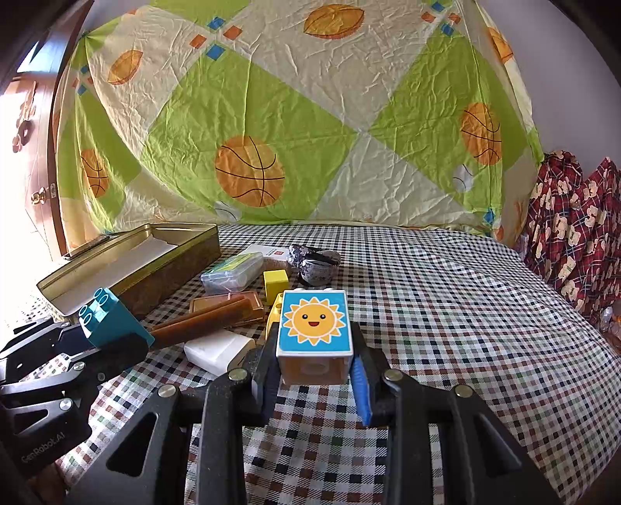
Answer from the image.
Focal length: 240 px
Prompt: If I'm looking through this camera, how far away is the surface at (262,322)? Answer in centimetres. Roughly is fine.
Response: 22

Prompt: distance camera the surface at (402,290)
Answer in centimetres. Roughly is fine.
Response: 28

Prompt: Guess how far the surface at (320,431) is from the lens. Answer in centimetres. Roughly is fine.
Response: 12

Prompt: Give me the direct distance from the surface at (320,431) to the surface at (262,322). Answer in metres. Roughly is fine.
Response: 0.12

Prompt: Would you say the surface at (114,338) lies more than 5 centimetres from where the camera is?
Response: yes

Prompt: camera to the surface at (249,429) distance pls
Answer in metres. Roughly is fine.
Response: 0.12

